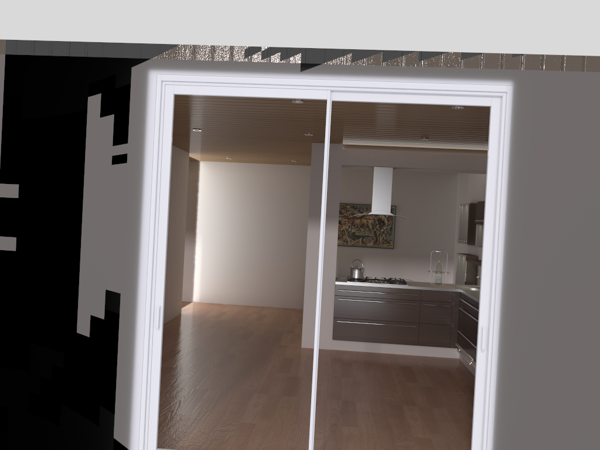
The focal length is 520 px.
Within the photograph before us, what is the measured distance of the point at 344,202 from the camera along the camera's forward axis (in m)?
9.72

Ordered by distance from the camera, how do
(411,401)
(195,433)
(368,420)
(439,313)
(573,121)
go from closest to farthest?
1. (573,121)
2. (195,433)
3. (368,420)
4. (411,401)
5. (439,313)

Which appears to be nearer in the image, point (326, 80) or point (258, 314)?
point (326, 80)

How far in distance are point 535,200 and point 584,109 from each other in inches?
25.1

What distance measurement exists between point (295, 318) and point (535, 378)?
19.1ft

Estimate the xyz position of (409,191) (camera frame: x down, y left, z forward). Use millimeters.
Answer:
(-625, -2037, 9634)

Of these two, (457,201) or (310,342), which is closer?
(310,342)

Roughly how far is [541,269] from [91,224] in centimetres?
294

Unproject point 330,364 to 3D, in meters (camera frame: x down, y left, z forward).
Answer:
(1.64, -0.36, 6.13)

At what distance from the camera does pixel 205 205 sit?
32.6ft

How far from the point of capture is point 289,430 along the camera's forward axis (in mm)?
4139

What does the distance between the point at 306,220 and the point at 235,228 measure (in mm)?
1371

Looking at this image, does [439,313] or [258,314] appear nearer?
[439,313]

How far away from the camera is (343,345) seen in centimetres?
681

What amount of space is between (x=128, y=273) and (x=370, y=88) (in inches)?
79.1

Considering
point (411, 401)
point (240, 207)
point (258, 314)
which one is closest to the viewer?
point (411, 401)

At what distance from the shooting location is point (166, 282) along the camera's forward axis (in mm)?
7892

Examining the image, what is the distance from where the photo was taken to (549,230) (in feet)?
10.7

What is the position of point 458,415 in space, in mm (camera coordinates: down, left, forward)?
(1714, -1429, 4684)

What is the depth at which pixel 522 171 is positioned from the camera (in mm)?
3273

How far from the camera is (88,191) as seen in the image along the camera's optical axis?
3.49 m

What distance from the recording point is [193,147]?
800cm

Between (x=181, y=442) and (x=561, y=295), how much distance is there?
9.26 feet
